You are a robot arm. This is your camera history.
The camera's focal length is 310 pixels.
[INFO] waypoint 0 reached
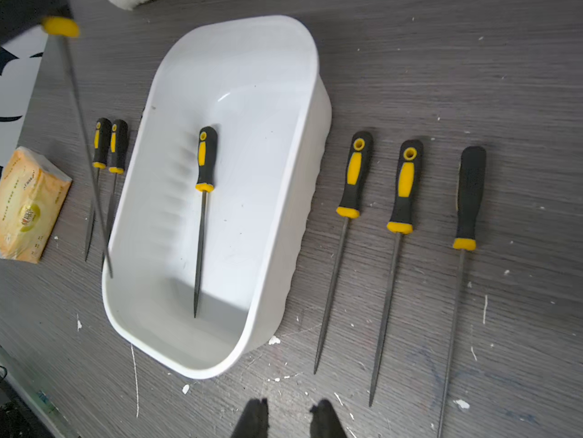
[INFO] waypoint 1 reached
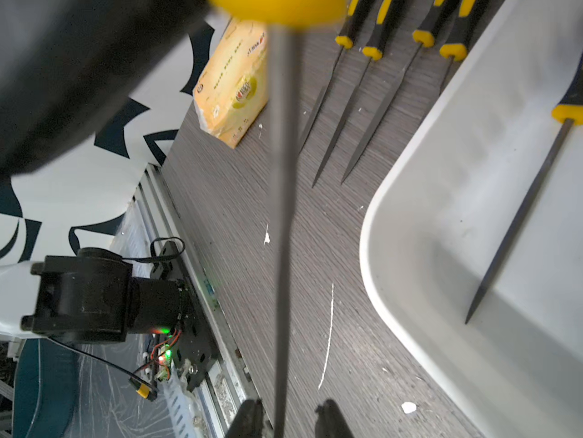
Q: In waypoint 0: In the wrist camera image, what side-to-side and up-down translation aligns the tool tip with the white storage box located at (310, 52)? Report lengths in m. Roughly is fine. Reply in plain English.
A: Centering the claw on the white storage box located at (310, 52) means moving it 0.01 m to the right and 0.10 m up.
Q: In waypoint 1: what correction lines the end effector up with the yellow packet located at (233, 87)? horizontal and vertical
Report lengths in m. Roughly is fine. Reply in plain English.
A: For a straight-on approach to the yellow packet located at (233, 87), shift the end effector 0.07 m to the left and 0.08 m up.
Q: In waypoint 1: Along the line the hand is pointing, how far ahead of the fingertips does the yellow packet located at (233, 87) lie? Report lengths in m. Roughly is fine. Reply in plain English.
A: The along-axis distance from the fingertips to the yellow packet located at (233, 87) works out to 0.31 m.
